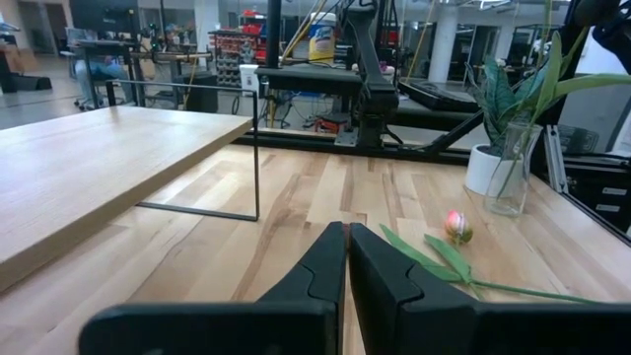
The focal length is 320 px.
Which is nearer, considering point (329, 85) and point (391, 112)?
point (391, 112)

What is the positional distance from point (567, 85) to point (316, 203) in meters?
0.416

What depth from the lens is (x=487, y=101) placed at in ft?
2.024

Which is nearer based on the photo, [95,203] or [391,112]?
[95,203]

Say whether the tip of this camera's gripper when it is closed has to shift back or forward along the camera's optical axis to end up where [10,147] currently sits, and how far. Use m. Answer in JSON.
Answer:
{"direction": "forward", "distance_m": 0.153}

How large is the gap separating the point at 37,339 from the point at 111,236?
0.161 metres

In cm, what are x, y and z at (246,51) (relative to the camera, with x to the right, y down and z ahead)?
(-91.4, -164.9, 408.1)

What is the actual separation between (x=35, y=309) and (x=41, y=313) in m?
0.012

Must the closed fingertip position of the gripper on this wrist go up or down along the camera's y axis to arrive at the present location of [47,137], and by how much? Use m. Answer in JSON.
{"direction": "up", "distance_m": 0.059}

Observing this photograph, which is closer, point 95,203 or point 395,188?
point 95,203

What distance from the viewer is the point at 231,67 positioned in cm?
411.7

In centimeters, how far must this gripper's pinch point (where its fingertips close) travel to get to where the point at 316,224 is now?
36.5

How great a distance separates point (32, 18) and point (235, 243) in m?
5.156

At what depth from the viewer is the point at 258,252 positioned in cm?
40.2

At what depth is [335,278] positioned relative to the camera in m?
0.067

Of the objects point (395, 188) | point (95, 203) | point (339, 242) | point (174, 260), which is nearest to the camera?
point (339, 242)

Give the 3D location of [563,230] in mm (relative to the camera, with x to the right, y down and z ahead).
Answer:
(392, 80, 505)

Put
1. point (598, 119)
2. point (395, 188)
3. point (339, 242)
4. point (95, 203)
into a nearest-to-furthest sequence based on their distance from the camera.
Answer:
point (339, 242), point (95, 203), point (395, 188), point (598, 119)

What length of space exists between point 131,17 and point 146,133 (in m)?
3.314

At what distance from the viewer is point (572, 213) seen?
558mm

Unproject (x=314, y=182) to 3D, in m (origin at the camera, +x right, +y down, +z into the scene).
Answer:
(-0.008, 0.005, 0.602)

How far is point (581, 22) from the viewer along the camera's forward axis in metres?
0.582

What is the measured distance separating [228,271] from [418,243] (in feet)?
0.847

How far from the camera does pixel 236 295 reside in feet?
1.095

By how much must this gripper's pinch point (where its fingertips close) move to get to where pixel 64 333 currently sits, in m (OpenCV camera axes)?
(-0.236, 0.118, 0.171)

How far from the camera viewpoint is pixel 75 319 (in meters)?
0.295

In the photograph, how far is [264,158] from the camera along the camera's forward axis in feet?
2.319
